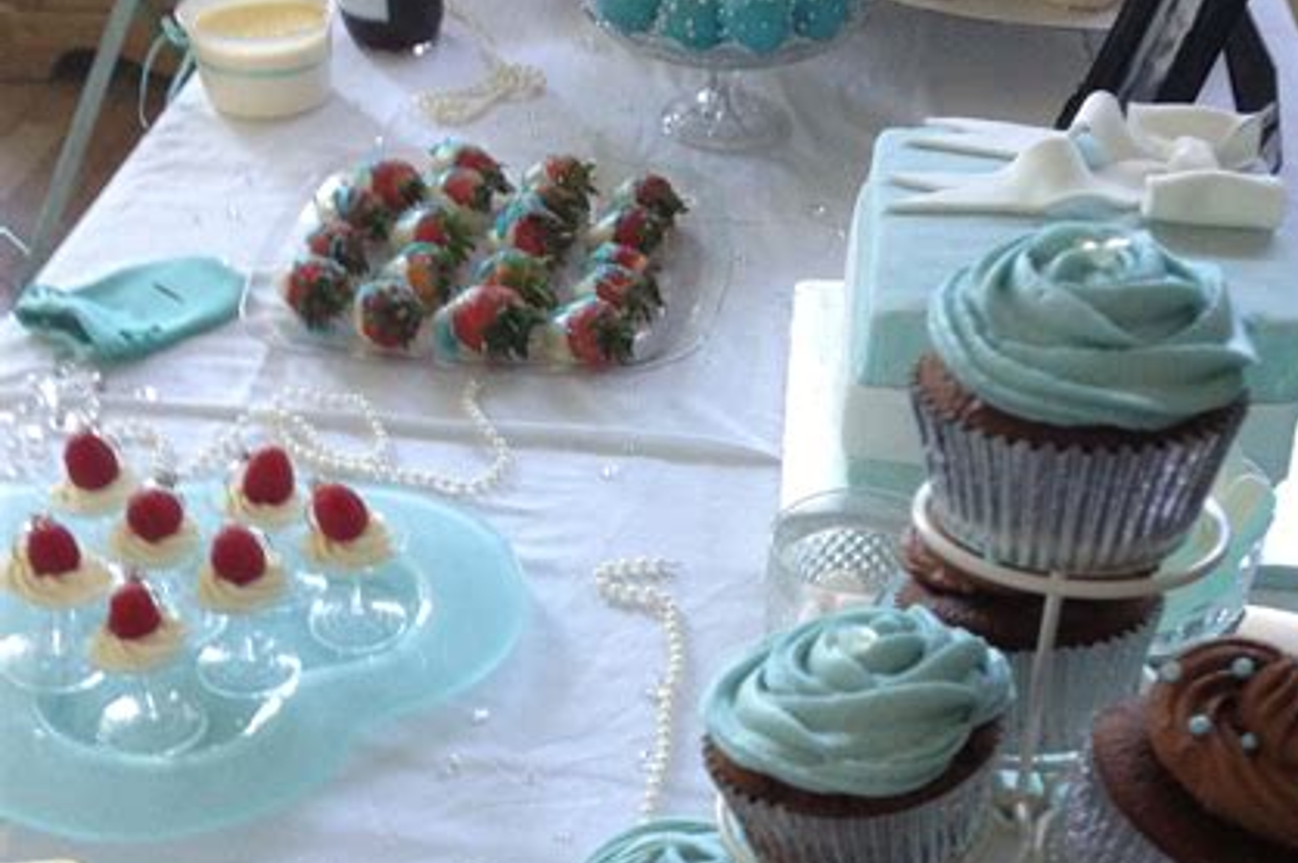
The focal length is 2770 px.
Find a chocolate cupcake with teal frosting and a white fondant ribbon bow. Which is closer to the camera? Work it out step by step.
Chocolate cupcake with teal frosting: at (1079, 398), depth ≈ 55.5 cm
White fondant ribbon bow: at (1107, 169), depth ≈ 96.0 cm
Comparison: 55.5 < 96.0
Closer to the camera: chocolate cupcake with teal frosting
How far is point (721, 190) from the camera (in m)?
1.250
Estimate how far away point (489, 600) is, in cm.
95.3
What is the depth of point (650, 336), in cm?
111.9
